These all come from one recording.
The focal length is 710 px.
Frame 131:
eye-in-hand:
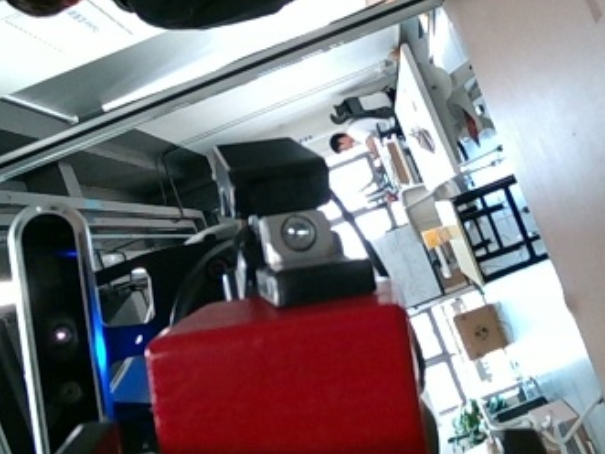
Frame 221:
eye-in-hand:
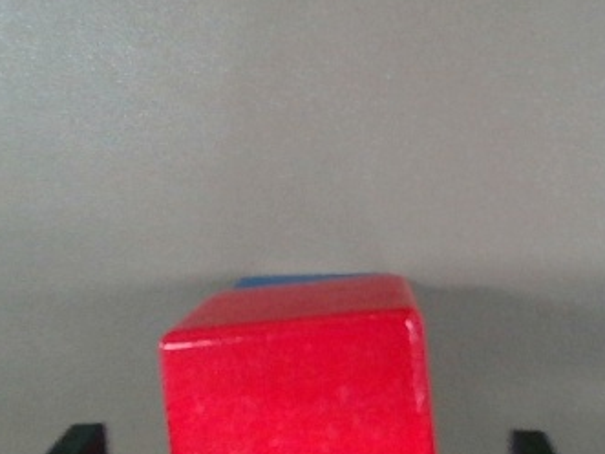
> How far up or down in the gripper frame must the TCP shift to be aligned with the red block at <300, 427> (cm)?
1.8 centimetres up
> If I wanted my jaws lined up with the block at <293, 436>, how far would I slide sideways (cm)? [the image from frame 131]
0.3 centimetres to the left
